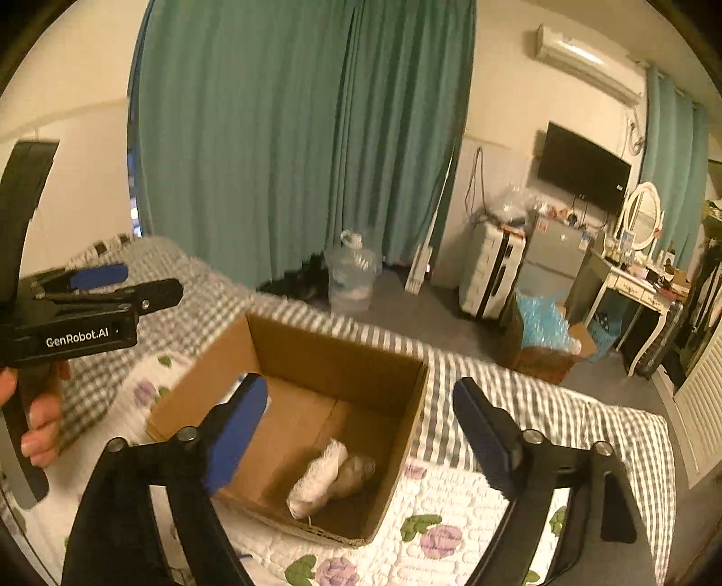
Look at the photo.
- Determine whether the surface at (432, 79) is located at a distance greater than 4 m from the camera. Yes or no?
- no
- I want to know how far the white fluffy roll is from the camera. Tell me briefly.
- The white fluffy roll sits about 0.217 m away.
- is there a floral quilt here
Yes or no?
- yes
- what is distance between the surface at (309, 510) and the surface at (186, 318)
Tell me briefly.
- Roughly 0.400 m in a straight line.
